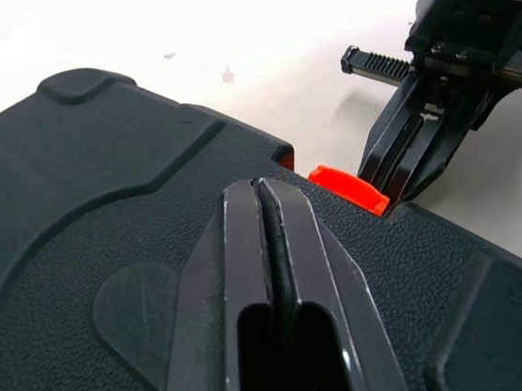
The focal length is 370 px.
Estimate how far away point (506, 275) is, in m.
0.093
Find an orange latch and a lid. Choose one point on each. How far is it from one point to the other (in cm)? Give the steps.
Orange latch: pixel (349, 189), depth: about 13.8 cm
Lid: pixel (79, 226), depth: about 11.6 cm
Gap across the image: about 9.2 cm
Depth gap = 13.8 - 11.6 = 2.2 cm
Distance = sqrt(gap across the image^2 + depth gap^2) = sqrt(9.2^2 + 2.2^2) = 9.5 cm
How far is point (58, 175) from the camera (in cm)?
14.1
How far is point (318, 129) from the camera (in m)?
0.218
